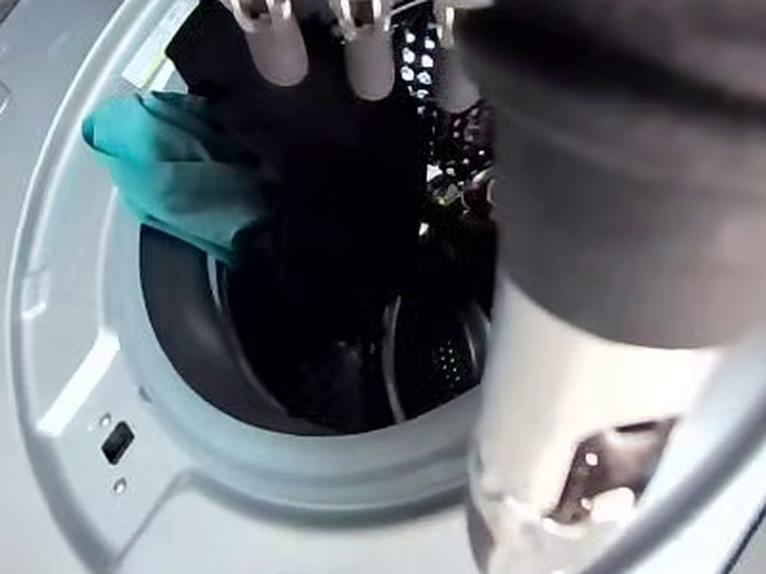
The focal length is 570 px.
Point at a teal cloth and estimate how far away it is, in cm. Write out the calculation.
Location: (190, 182)
Edges: (116, 98), (239, 234)
Size in the image = sqrt((239 - 116)^2 + (234 - 98)^2) = 183 px
Actual size ≈ 11.2 cm
Distance = focal length * actual size / size in the image = 570 * 11.2 / 183 = 34.9 cm
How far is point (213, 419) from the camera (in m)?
0.255
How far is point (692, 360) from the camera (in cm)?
7.5
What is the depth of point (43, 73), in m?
0.425
